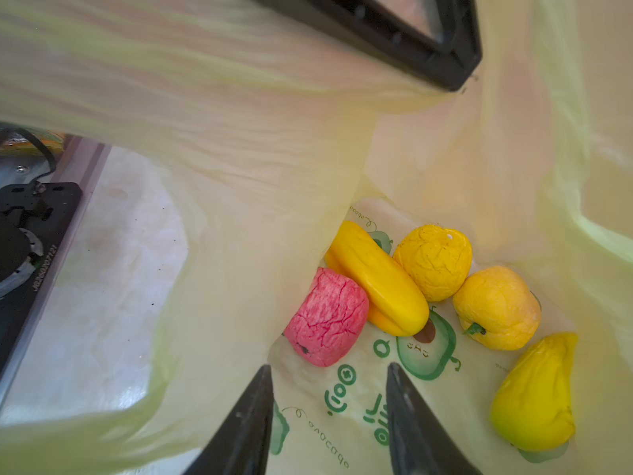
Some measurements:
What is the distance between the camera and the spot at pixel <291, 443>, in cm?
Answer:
It's about 19.9 centimeters away.
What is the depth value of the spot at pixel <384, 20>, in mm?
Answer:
It's 76 millimeters away.
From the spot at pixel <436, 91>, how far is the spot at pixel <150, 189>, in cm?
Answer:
Looks like 33.2 centimeters.
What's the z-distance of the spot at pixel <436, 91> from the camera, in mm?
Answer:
About 94 millimeters.
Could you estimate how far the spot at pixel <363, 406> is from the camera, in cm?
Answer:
21.6 centimeters.
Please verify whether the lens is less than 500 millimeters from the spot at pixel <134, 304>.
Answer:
yes
